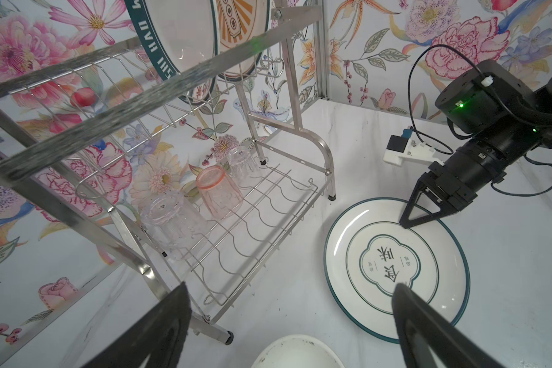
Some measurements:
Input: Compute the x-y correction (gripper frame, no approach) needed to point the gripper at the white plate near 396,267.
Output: right by 17.9 centimetres, down by 19.2 centimetres
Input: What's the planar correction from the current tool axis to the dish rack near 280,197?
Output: left by 2.2 centimetres, down by 17.3 centimetres
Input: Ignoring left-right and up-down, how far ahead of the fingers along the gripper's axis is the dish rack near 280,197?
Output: ~36.7 centimetres
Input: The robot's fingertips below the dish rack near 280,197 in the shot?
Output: yes
